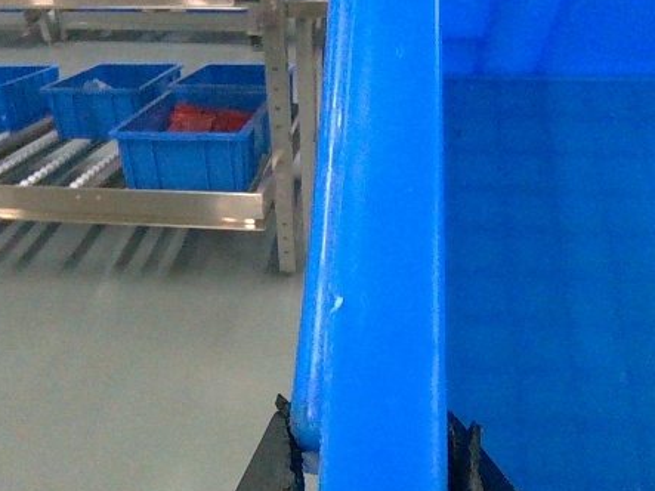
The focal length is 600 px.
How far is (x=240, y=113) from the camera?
171.2 centimetres

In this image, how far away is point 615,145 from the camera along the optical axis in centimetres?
28.8

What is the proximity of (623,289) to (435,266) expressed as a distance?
0.669 ft

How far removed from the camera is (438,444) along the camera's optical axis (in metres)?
0.072

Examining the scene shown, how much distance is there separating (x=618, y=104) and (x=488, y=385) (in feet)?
0.513

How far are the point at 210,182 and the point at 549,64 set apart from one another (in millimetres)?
1225

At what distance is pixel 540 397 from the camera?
233 mm

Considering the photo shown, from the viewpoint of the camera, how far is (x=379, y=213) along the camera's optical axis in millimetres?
86

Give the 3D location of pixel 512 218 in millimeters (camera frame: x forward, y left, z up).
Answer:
(272, -83, 12)

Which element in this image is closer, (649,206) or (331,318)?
(331,318)

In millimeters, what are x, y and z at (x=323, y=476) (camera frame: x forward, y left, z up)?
(70, 1, -28)

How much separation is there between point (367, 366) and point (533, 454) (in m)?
0.174

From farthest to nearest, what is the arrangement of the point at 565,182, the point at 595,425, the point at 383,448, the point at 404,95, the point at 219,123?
the point at 219,123 → the point at 565,182 → the point at 595,425 → the point at 404,95 → the point at 383,448

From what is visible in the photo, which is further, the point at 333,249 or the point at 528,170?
the point at 528,170

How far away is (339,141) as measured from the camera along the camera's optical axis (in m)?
0.095

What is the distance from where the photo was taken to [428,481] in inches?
2.76

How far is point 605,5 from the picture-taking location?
0.255 metres
